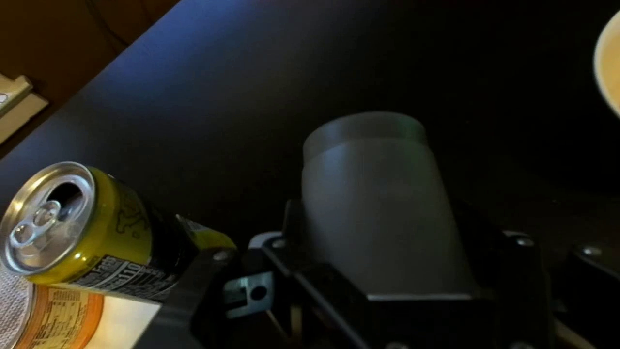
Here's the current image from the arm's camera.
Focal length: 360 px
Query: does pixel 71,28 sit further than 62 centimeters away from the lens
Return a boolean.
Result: True
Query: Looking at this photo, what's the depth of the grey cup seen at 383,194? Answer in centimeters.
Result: Approximately 13.4 centimeters.
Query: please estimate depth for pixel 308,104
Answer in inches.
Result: That's 12.7 inches.
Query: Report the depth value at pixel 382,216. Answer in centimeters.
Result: Estimated at 12.9 centimeters.
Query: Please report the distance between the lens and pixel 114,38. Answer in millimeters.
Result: Roughly 890 millimeters from the viewpoint.
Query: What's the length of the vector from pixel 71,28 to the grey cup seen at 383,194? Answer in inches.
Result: It comes to 38.0 inches.
